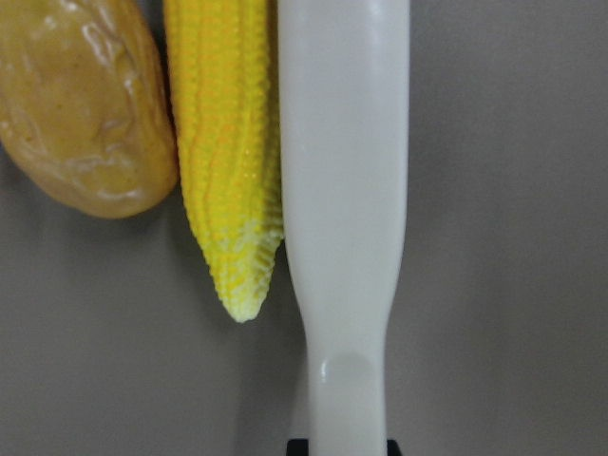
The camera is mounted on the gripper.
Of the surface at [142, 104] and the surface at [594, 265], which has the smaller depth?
surface at [142, 104]

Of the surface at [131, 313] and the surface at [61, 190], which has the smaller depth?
surface at [61, 190]

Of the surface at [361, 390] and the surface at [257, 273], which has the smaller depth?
surface at [361, 390]

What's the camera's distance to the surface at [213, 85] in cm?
14.6

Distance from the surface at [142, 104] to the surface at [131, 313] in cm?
9.4

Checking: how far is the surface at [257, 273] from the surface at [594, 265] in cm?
15.7

